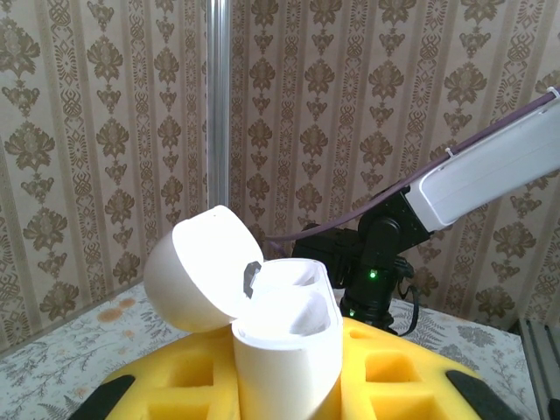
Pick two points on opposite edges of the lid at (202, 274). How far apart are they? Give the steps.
Real size ~ 2.9 cm
Edges: (161, 316), (248, 230)
Size in the image = sqrt((248 - 161)**2 + (316 - 230)**2) = 122 px
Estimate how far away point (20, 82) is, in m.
0.48
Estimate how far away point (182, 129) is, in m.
0.78
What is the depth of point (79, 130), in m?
0.57
